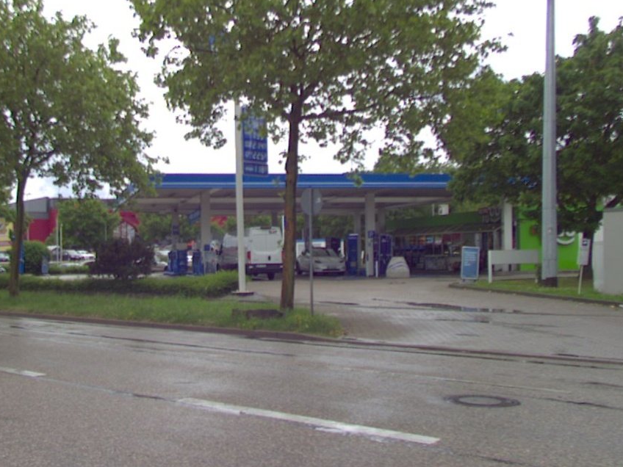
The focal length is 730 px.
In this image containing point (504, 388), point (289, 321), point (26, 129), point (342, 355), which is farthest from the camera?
point (26, 129)

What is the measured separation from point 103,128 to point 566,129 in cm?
1697

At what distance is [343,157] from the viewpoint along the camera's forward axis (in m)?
20.8

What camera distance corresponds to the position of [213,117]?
20691 mm

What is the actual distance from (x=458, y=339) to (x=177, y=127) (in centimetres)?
1082

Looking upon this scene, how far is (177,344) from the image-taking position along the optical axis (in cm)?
1470

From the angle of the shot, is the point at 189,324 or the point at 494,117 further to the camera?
the point at 494,117

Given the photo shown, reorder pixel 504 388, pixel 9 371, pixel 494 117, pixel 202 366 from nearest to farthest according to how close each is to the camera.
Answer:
1. pixel 504 388
2. pixel 9 371
3. pixel 202 366
4. pixel 494 117

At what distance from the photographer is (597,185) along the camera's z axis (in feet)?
100

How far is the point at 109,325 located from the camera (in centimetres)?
1929

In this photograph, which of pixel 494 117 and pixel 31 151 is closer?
pixel 494 117

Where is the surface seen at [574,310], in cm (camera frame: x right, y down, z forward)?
(670, 198, 2029)

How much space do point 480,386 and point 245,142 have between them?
58.0 feet

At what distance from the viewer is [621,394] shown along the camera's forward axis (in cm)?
907

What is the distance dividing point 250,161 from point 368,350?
43.5ft

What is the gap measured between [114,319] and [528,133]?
1838cm

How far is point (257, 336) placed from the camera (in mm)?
16265

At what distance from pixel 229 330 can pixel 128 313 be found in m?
4.44

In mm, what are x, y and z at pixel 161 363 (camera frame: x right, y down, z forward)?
(-2483, 2091, 11864)

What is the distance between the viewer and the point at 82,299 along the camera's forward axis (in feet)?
84.6

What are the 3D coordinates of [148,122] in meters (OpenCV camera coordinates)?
(-6.22, -4.15, 27.51)

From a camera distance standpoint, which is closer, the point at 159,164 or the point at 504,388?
the point at 504,388

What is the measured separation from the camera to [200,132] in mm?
19061
